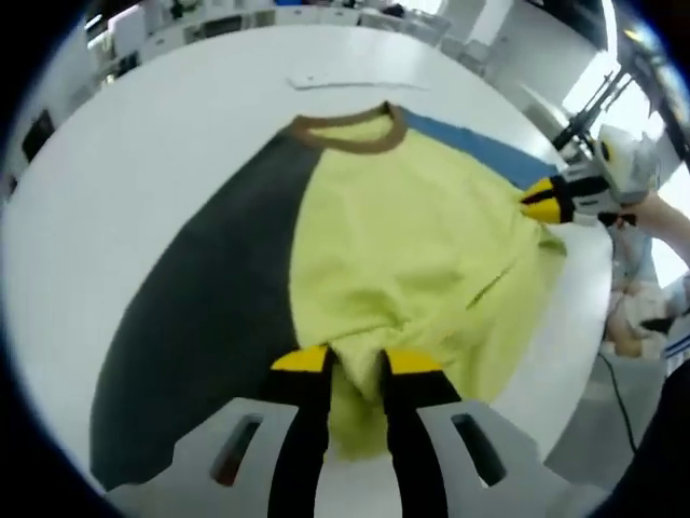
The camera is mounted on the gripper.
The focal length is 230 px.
The soft yellow garment at x=410, y=249 is how far from the camera? Round it.
=> 16 cm
Tell which is farther away: the ribbed brown collar at x=349, y=131 or pixel x=492, y=391.
=> the ribbed brown collar at x=349, y=131
At what distance from the camera does the dark grey panel at x=204, y=303 appear? Round it.
=> 12 cm
Report the point-to-point distance between the ribbed brown collar at x=349, y=131 and the dark grey panel at x=204, y=303. Round it.
=> 20 cm
Distance of pixel x=212, y=149 from the lens? Round it.
=> 18 cm
